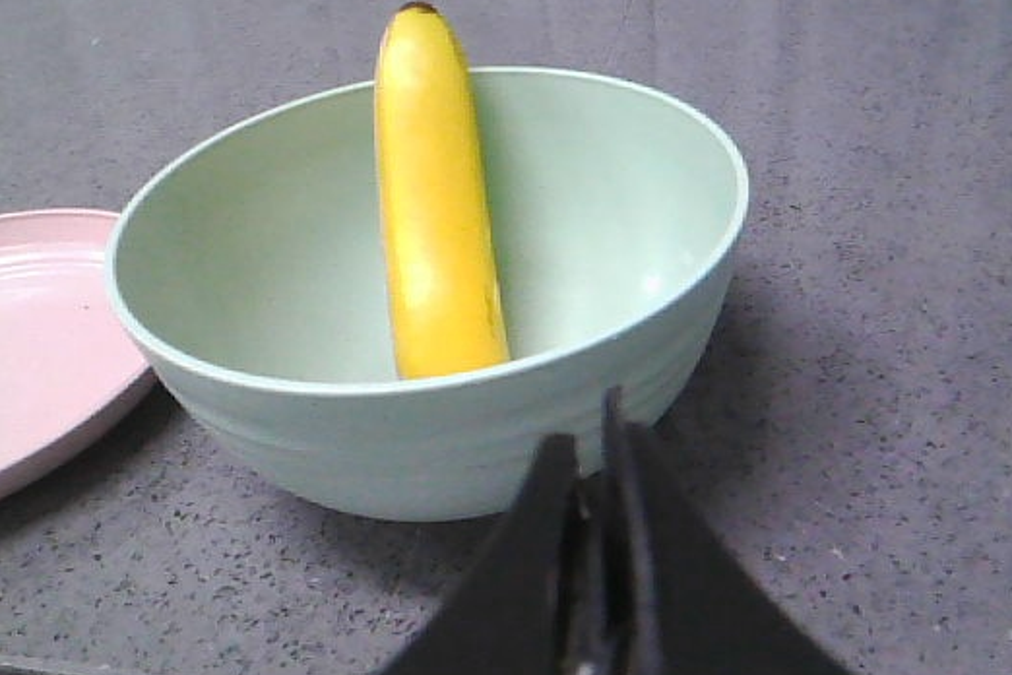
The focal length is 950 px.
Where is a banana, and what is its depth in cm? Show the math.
Position in the image: (427, 152)
Endpoints: (381, 195), (483, 181)
Size in pixels = √((483 − 381)² + (195 − 181)²) = 103 px
Real size ≈ 3.7 cm
Distance from the camera = focal length × real size ÷ size in pixels = 950 × 3.7 ÷ 103 = 34.1 cm
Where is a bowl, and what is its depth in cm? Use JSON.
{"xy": [247, 291], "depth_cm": 34.8}
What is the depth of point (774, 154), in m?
0.520
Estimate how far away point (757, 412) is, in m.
0.348
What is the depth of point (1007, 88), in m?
0.571
